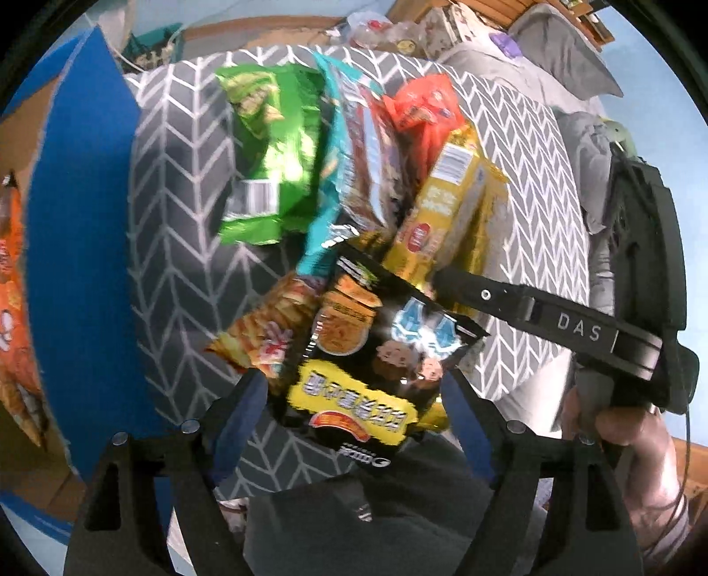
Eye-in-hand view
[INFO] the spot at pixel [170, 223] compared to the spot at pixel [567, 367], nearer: spot at pixel [170, 223]
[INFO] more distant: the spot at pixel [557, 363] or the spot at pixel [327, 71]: spot at pixel [557, 363]
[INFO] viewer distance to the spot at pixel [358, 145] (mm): 135
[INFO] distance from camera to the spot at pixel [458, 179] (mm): 144
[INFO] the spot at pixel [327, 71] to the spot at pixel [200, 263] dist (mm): 146
